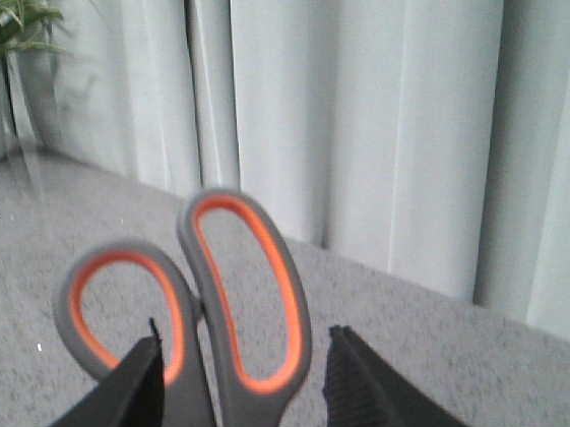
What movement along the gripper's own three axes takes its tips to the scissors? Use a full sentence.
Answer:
The three-part move needed to put the fingertips on the scissors is 0.0 inches to the right, 1.2 inches down and 1.0 inches forward.
